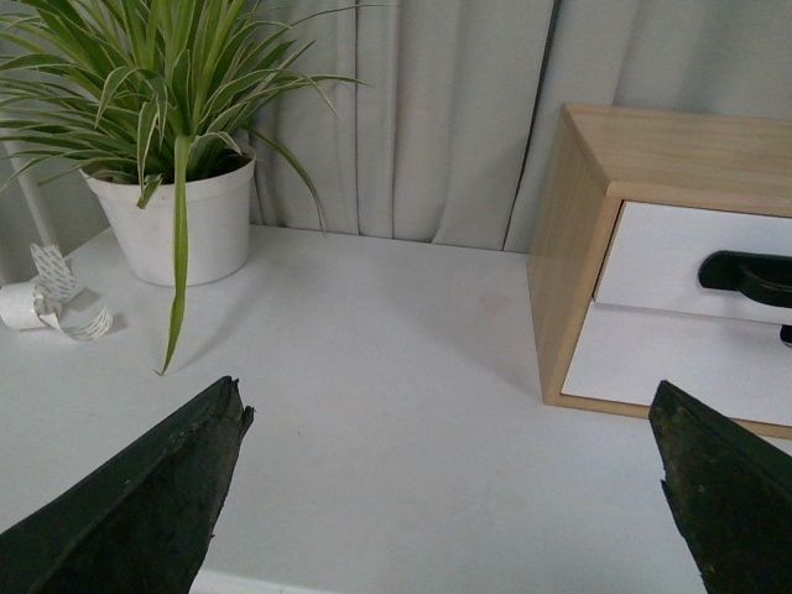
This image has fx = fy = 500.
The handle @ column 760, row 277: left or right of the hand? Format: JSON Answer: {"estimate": "right"}
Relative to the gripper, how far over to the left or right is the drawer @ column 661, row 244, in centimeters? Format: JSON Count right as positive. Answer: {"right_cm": 17.2}
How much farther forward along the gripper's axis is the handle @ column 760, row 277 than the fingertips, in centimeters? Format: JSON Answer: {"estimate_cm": 20.7}
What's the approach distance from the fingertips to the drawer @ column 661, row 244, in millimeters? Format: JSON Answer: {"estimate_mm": 232}
